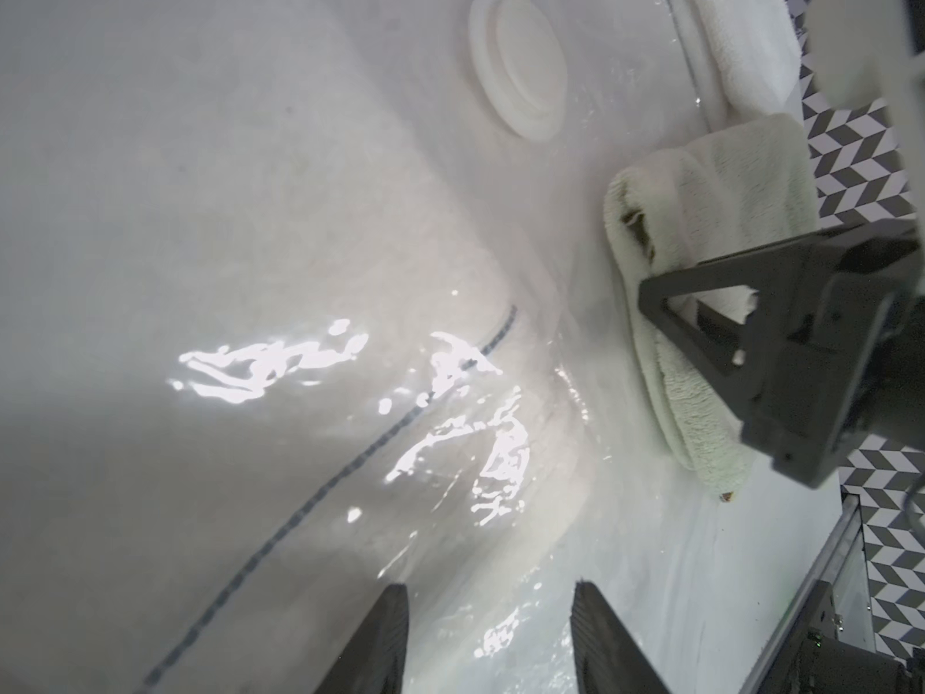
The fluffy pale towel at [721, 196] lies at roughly 213 millimetres from the camera.
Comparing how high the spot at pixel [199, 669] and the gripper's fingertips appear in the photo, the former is lower.
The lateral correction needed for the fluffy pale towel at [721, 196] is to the right.
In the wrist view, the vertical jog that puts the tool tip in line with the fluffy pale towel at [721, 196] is 66 millimetres up.
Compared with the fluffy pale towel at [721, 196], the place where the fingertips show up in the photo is lower.
